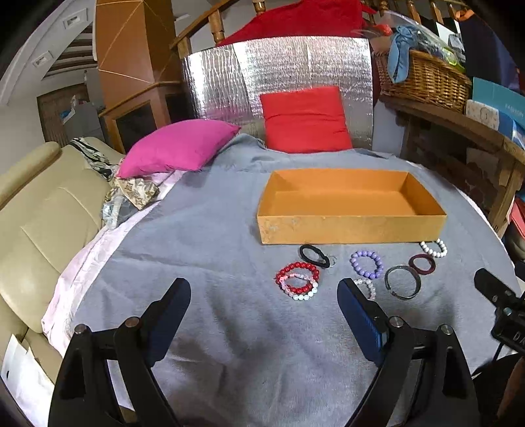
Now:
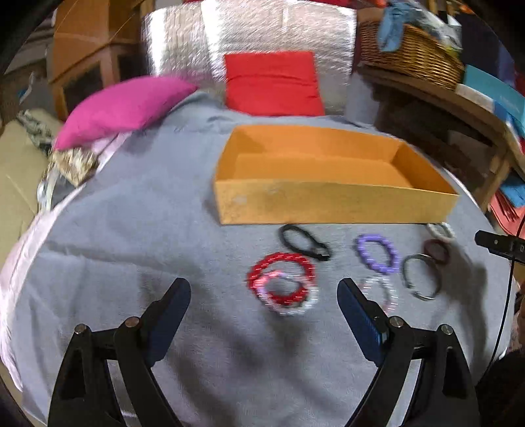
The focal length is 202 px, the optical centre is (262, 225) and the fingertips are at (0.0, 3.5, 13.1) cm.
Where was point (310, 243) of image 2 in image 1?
[319, 256]
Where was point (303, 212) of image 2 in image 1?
[318, 236]
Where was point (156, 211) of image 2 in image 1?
[214, 232]
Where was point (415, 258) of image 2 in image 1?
[400, 268]
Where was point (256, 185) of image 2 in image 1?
[286, 218]
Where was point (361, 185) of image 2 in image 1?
[364, 216]
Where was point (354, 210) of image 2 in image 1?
[357, 234]
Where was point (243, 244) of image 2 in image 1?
[275, 256]
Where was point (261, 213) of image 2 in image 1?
[288, 237]
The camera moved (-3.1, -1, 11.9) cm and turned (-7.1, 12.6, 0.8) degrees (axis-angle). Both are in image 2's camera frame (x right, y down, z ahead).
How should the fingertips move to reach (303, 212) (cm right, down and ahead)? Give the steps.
Match in image 1: (318, 236)
Lens distortion: too large to triangulate
Depth by eye ≈ 22.9 cm
Right of the camera ≈ 4.8 cm
Down from the camera ≈ -1.5 cm
Offset = (right, down, depth) - fingertips = (4.8, -1.5, 22.9) - (0.0, 3.5, 13.1) = (4.8, -5.0, 9.8) cm
Between the fingers? no
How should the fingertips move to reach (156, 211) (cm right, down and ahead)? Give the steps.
Match in image 1: (214, 232)
Lens distortion: too large to triangulate
Depth by eye ≈ 26.8 cm
Right of the camera ≈ -15.7 cm
Down from the camera ≈ -2.1 cm
Offset = (right, down, depth) - fingertips = (-15.7, -2.1, 26.8) - (0.0, 3.5, 13.1) = (-15.7, -5.6, 13.7) cm
Between the fingers? no
